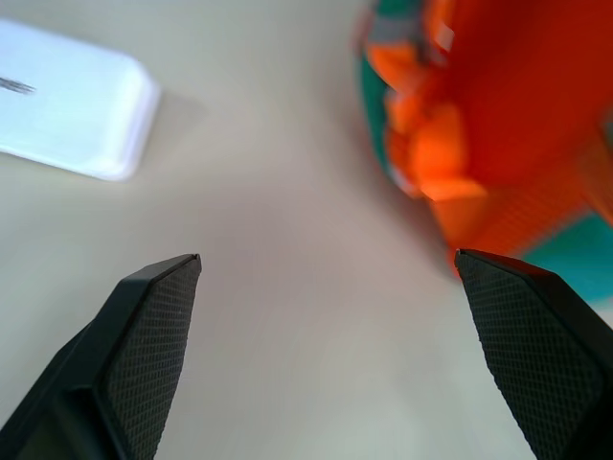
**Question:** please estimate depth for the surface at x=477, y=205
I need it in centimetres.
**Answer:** 16.1 cm

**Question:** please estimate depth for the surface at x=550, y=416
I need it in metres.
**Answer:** 0.066 m

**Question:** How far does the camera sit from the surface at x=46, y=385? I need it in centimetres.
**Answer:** 5.6 cm

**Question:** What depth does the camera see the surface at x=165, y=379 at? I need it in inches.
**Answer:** 3.0 in

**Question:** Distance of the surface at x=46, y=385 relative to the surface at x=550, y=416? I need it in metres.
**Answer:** 0.083 m

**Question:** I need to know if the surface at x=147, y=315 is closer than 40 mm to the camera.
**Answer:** nope

